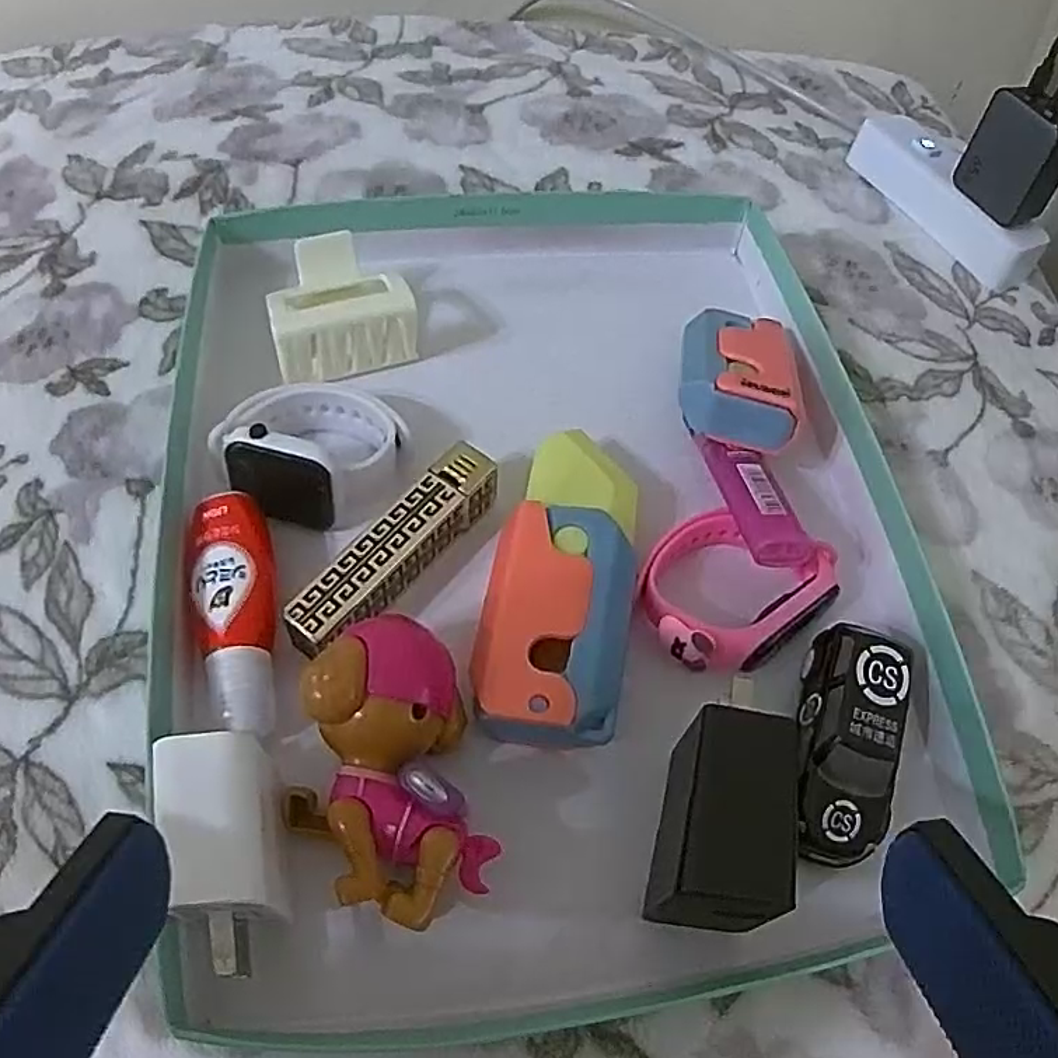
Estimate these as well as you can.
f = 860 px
**After rotating this photo by 360 degrees, is the pink-capped toy dog seen at <393, 744> to the right or left of the black charger block seen at <726, 813>?**
left

**If the white plug adapter seen at <223, 826> is struck on the side facing toward the orange-blue-yellow block toy seen at <550, 606>, which way does it get knocked from the camera's view, right or left?**
left

**To back away from the white plug adapter seen at <223, 826>, should the gripper move toward the right or left side of the image?**
right

**After mirroring the image horizontally, which of the two has the larger x coordinate, the black charger block seen at <726, 813> or the white-strapped smartwatch seen at <297, 449>?**
the white-strapped smartwatch

**If the camera image is displayed rotated a half-turn, which side, left or right, would the black toy car seen at <852, 744> be on relative to the red-and-white tube seen at <229, 606>?**
left

**To decrease the gap between the white-strapped smartwatch seen at <297, 449> and the black toy car seen at <852, 744> by moving only the white-strapped smartwatch seen at <297, 449>, do I sweep it left or right in the image?**
right

